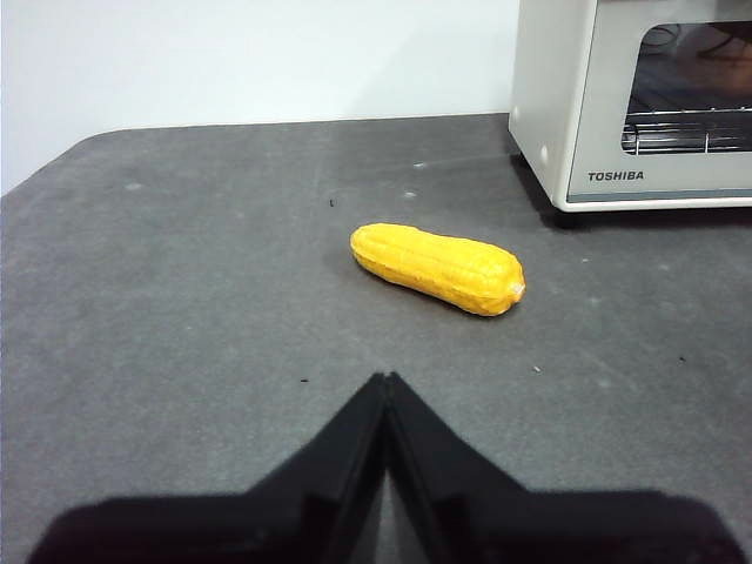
is the corn at (437, 267) thinner than 20 mm across
Answer in JSON.
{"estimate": false}
How far away does the corn at (437, 267) sit from the point where this was shot in mm? Answer in JSON.
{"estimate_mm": 343}
